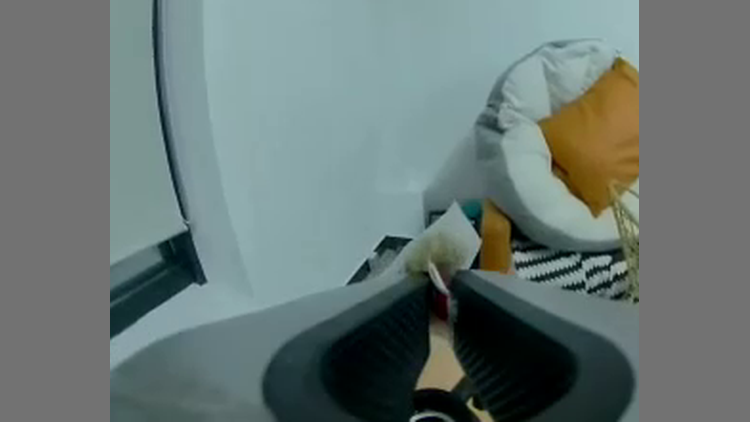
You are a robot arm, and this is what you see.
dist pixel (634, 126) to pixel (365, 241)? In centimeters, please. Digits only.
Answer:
128.2
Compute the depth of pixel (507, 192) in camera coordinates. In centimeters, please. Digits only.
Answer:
86.8
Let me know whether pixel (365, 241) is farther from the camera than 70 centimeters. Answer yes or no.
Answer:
yes
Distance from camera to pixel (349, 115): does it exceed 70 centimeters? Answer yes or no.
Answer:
yes
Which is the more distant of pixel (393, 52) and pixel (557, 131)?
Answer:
pixel (393, 52)
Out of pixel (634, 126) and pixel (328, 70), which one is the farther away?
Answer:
pixel (328, 70)
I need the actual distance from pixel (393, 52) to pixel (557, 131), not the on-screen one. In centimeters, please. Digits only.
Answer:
92.7
